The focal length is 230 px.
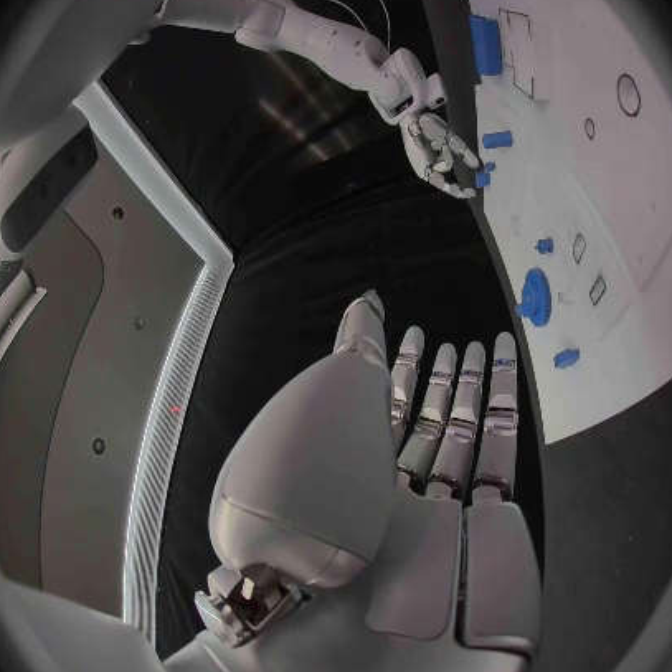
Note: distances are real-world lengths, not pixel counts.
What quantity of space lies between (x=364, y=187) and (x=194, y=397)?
4.522 feet

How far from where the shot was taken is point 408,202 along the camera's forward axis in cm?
92.2

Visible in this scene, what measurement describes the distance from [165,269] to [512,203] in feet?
5.232

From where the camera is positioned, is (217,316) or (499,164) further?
(217,316)

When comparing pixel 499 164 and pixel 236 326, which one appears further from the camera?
pixel 236 326

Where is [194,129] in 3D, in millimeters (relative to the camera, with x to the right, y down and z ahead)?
(-859, -1003, 975)

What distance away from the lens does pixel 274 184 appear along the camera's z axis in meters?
1.248

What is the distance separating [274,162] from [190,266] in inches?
30.39

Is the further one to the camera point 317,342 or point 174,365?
point 174,365

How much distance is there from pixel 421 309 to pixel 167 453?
4.479 ft

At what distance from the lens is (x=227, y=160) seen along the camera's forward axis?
44.90 inches

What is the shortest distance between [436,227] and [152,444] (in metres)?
1.605

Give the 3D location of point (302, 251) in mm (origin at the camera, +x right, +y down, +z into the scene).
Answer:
(-179, -365, 1167)

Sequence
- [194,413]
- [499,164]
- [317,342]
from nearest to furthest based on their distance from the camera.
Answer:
1. [499,164]
2. [317,342]
3. [194,413]

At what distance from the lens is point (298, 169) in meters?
1.165

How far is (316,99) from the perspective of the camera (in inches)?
34.63

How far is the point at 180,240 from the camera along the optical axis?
124.3 centimetres

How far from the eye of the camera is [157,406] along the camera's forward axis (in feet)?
3.208

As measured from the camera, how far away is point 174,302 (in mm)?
1166

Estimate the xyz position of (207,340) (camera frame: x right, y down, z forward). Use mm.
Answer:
(-841, 21, 1316)

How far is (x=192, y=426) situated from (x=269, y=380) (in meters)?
0.589

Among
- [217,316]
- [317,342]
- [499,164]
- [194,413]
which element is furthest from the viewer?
[217,316]

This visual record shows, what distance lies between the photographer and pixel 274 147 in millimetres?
1080
